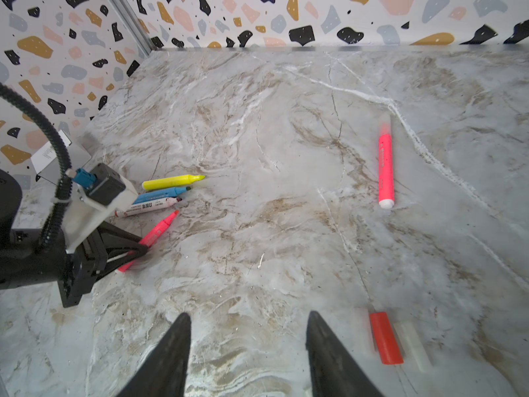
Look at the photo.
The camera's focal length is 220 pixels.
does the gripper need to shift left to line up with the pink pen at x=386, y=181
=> no
